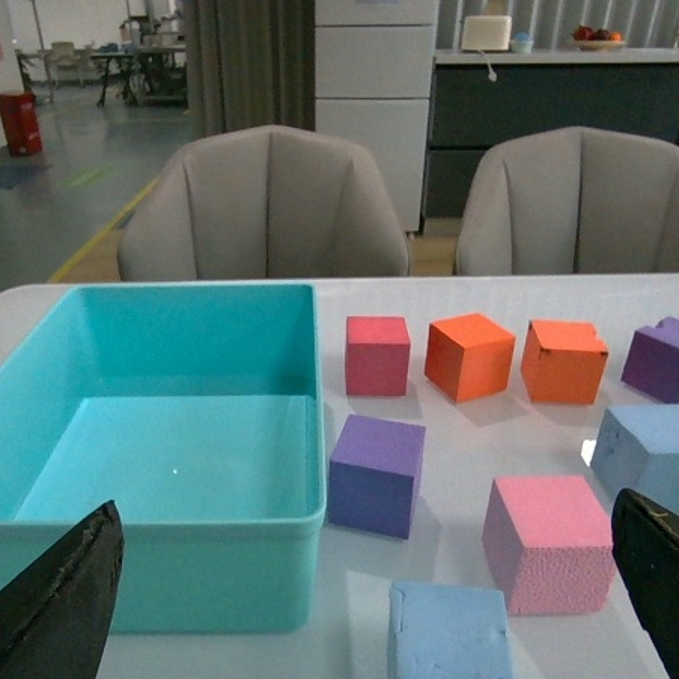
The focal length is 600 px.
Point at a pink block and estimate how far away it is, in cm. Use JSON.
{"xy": [545, 541], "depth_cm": 34.4}
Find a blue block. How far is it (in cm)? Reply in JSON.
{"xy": [449, 648], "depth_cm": 28.7}
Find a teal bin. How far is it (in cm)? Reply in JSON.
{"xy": [164, 399], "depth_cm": 59.4}
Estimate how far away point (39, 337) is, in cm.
51.1
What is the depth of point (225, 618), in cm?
35.5
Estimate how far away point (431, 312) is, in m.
0.771
